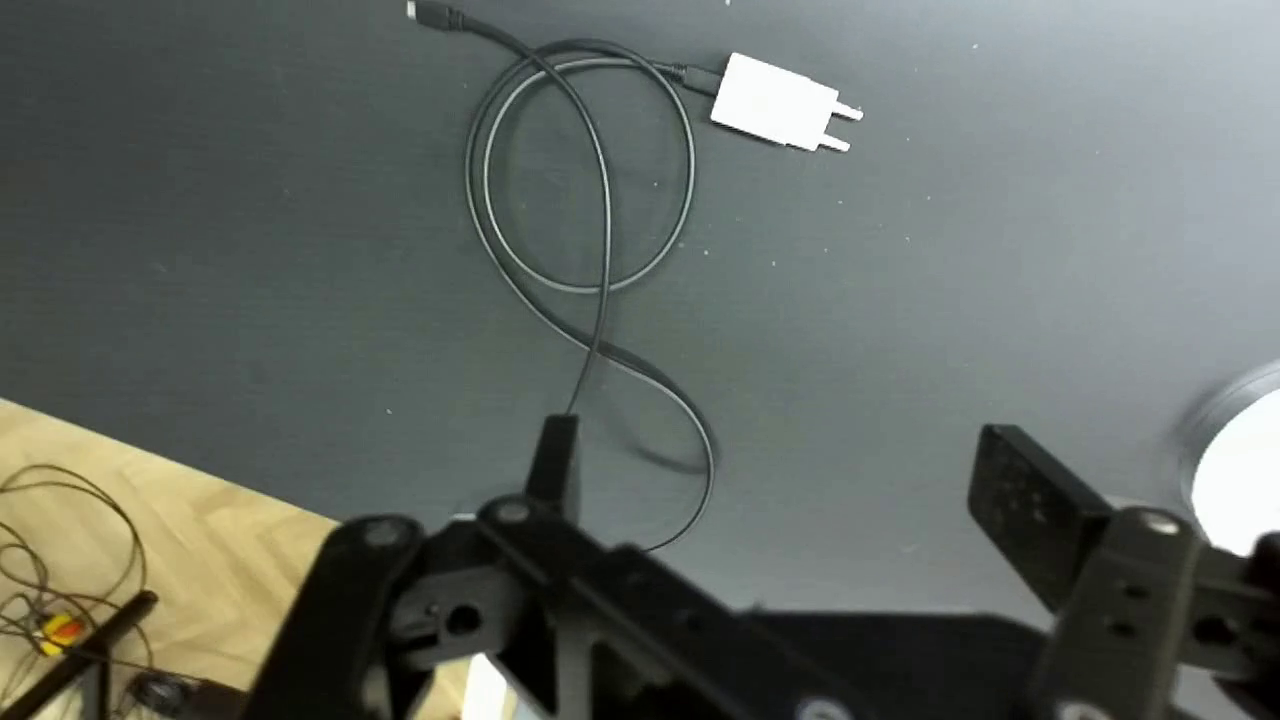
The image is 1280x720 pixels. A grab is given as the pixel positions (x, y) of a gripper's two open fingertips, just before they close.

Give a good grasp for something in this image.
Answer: [[771, 155], [807, 56]]

